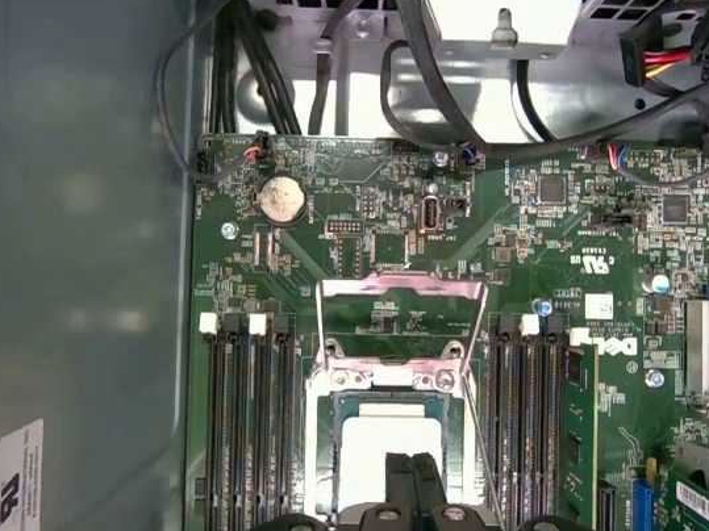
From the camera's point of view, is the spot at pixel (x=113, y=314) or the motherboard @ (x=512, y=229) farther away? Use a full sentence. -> Between the motherboard @ (x=512, y=229) and the spot at pixel (x=113, y=314), the one lying at greater depth is the motherboard @ (x=512, y=229).
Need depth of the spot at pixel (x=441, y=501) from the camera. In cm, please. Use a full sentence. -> The spot at pixel (x=441, y=501) appears at a camera distance of 12.1 centimetres.
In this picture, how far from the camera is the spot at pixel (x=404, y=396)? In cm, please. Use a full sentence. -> Seen from the camera, the spot at pixel (x=404, y=396) lies at a depth of 22.9 centimetres.
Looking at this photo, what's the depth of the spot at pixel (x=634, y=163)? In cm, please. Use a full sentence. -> The image puts the spot at pixel (x=634, y=163) at a depth of 23.3 centimetres.
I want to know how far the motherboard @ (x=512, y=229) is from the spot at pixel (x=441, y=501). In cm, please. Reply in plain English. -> Straight-line distance, the motherboard @ (x=512, y=229) to the spot at pixel (x=441, y=501): 14.4 centimetres.
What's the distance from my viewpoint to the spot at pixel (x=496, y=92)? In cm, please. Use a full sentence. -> Looking through the camera, the spot at pixel (x=496, y=92) is about 24.8 centimetres away.
